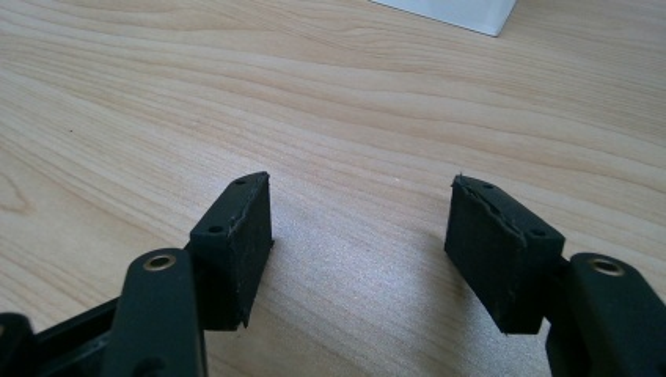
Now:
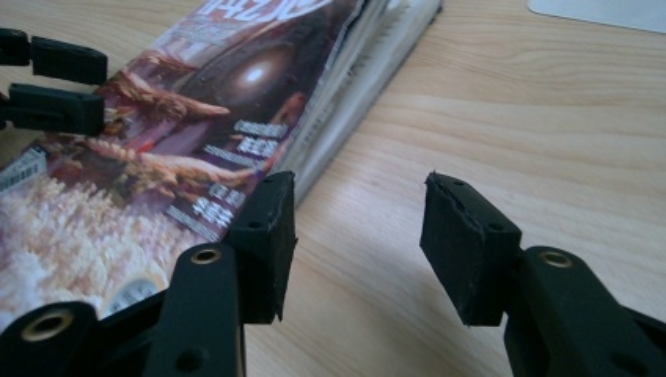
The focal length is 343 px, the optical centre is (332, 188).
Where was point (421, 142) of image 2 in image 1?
[252, 95]
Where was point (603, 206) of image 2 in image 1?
[405, 150]
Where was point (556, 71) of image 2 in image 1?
[382, 47]
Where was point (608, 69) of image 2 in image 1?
[421, 49]
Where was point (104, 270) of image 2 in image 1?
out of view
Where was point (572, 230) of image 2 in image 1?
[377, 169]
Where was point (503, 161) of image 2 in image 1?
[326, 113]
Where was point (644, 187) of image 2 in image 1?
[437, 136]
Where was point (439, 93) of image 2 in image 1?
[277, 56]
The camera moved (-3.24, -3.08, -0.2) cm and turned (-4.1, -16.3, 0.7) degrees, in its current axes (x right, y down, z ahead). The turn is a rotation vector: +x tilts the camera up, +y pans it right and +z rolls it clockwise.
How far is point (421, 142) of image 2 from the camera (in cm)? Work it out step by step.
Same point in image 1: (252, 95)
Lens distortion: small
Without the rotation = (252, 95) rotated by (4.1, 16.3, -0.7) degrees = (349, 71)
Disparity in x = 349 - 421 = -72 px
Pixels from centre = 349 - 332 = 17 px
Depth = (focal length · move right - pixels from centre · move ahead) / disparity = (343 · (-3.24) - 17 · (-0.2)) / (-72) = (-1111.32 - (-3.4)) / (-72) = -1107.92 / (-72) = 15.4 cm
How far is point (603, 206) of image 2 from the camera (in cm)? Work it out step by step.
Same point in image 1: (405, 150)
Lens distortion: small
Without the rotation = (405, 150) rotated by (4.1, 16.3, -0.7) degrees = (518, 117)
Disparity in y = 117 - 206 = -89 px
Pixels from centre = 117 - 188 = -71 px
Depth = (focal length · move down - pixels from centre · move ahead) / disparity = (343 · (-3.08) - (-71) · (-0.2)) / (-89) = (-1056.44 - 14.2) / (-89) = -1070.64 / (-89) = 12.0 cm
